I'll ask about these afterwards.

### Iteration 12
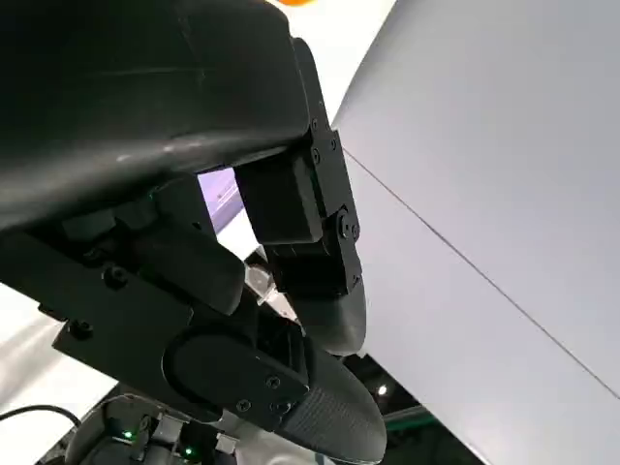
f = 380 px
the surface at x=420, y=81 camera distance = 46 cm

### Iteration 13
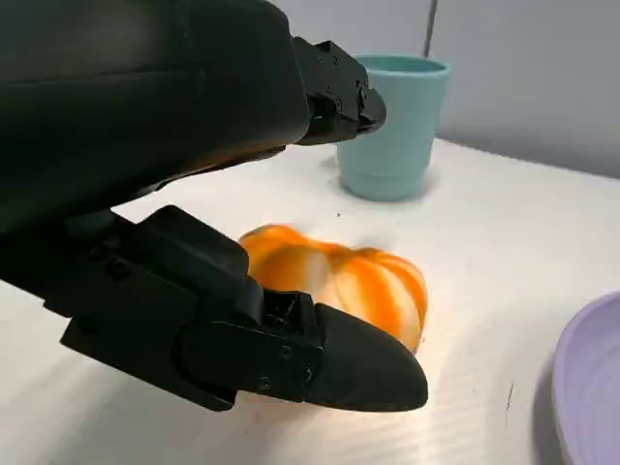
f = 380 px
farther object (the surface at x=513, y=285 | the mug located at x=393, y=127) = The mug located at x=393, y=127

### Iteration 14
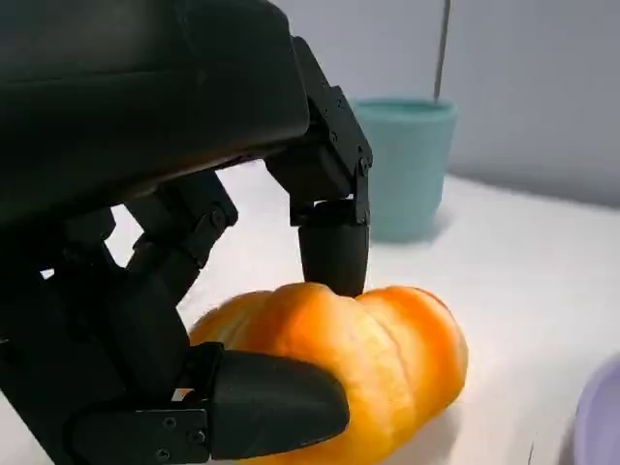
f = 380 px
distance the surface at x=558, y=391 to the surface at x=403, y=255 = 13 cm
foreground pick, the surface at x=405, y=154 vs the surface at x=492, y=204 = The surface at x=405, y=154
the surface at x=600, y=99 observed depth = 32 cm
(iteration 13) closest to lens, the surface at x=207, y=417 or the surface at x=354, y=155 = The surface at x=207, y=417
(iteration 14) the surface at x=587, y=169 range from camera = 35 cm
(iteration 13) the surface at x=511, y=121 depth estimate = 39 cm
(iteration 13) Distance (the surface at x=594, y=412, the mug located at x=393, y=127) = 19 cm
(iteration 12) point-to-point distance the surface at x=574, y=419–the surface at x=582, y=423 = 1 cm
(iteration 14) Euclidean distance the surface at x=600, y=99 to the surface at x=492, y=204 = 12 cm
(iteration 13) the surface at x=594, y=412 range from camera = 15 cm
